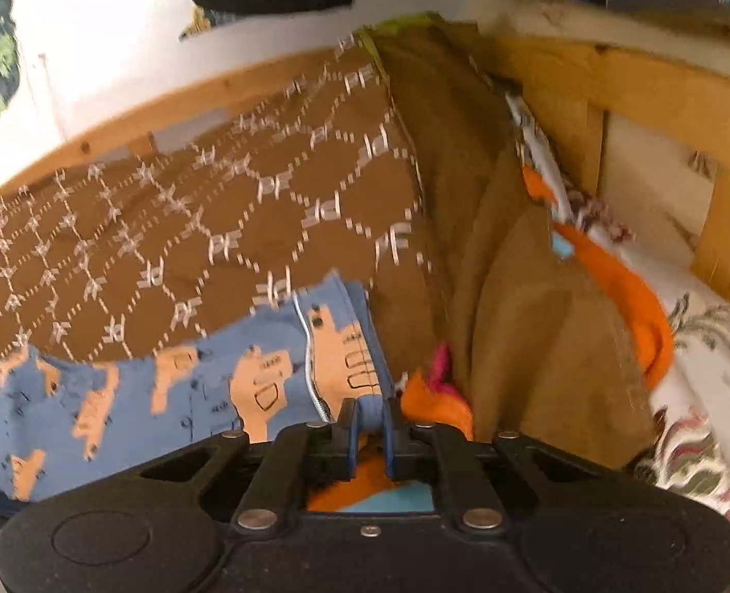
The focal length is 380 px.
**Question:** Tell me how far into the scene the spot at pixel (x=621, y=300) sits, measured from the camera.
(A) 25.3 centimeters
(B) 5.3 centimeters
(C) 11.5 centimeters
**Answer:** C

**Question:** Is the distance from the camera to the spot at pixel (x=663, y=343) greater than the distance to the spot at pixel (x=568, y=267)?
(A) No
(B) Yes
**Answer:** A

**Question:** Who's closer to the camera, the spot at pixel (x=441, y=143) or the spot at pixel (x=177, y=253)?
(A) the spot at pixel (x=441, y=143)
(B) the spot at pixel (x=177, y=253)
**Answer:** A

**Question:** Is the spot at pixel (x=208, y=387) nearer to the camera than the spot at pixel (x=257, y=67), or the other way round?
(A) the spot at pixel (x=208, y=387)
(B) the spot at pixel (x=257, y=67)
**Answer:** A

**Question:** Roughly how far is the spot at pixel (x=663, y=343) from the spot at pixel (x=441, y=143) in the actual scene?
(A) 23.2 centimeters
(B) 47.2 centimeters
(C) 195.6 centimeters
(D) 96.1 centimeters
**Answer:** A

